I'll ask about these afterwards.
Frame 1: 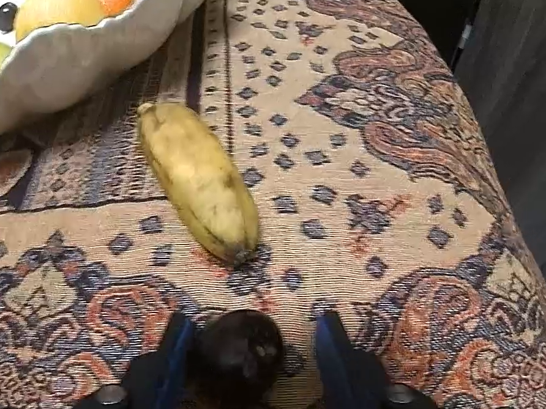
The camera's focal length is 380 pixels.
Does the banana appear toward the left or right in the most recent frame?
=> left
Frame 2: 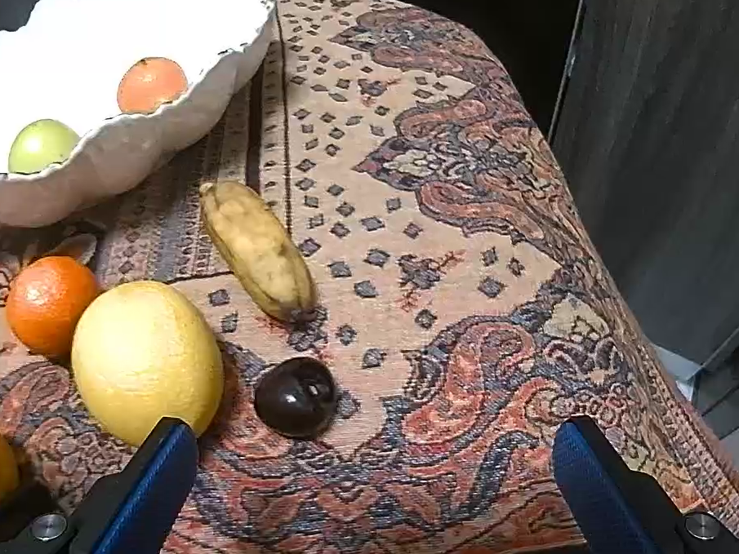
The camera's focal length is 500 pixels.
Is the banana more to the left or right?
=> left
